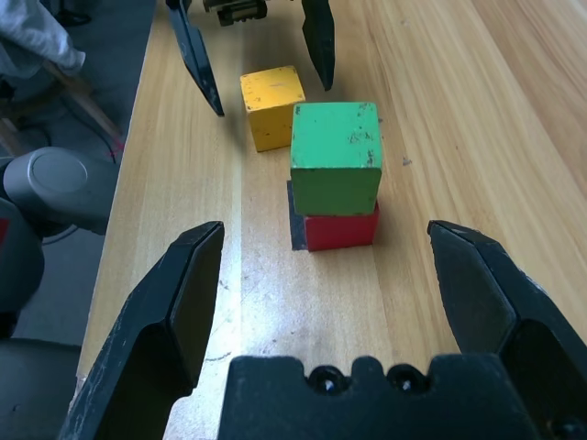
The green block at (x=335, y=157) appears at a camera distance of 6.1 inches.
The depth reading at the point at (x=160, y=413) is 3.2 inches.
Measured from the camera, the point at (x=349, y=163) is 6.1 inches away.
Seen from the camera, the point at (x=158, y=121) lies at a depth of 11.2 inches.
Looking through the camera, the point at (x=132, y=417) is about 2.7 inches away.
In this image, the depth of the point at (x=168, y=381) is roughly 3.3 inches.
